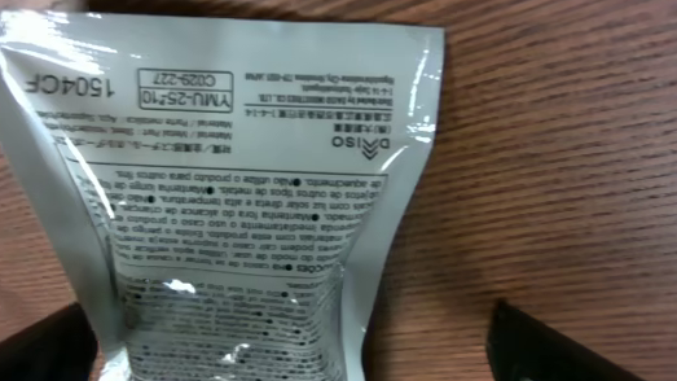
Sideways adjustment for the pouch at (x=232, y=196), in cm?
1.0 left
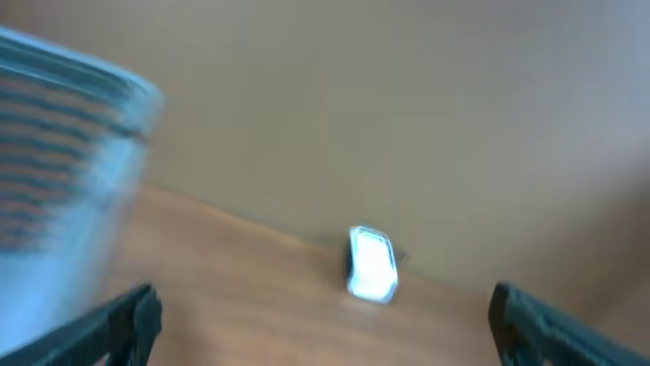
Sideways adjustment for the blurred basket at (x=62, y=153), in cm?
28.8 left
